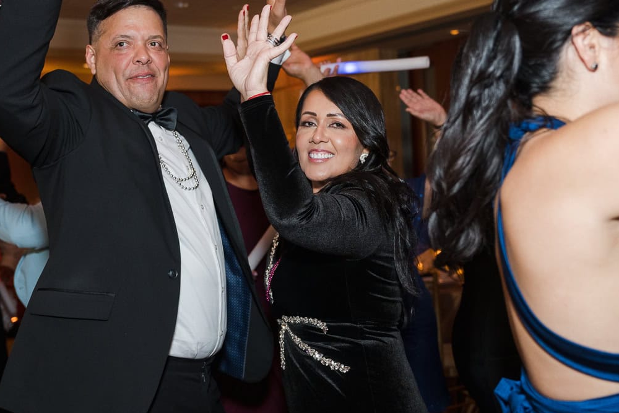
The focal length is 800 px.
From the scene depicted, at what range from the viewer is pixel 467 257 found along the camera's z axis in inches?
51.5

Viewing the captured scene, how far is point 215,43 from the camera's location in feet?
33.0

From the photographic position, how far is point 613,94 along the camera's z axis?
3.74ft

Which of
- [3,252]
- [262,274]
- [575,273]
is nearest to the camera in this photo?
[575,273]

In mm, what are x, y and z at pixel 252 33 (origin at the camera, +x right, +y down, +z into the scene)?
(-122, -374, 1705)

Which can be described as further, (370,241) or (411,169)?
(411,169)

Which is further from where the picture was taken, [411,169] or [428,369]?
[411,169]

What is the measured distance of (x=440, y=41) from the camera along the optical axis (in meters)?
8.57

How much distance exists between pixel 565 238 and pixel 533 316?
0.14 metres

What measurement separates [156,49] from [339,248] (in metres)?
0.77

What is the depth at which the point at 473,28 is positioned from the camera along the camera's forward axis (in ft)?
3.98

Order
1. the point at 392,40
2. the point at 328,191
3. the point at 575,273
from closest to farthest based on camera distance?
the point at 575,273 → the point at 328,191 → the point at 392,40

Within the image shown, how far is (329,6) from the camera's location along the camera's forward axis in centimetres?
876

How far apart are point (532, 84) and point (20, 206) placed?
245 cm

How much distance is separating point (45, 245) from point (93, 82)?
3.78 feet

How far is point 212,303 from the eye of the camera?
2.02 m

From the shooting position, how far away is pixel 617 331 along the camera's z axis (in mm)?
1114

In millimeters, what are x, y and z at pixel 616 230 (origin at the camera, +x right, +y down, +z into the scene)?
(407, 31, 1066)

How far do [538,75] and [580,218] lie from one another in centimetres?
25

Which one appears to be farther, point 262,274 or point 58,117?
point 262,274

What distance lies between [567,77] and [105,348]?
1.17 metres

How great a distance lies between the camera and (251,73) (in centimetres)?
167

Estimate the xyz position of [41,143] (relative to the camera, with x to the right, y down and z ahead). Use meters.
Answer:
(-0.59, -0.14, 1.75)
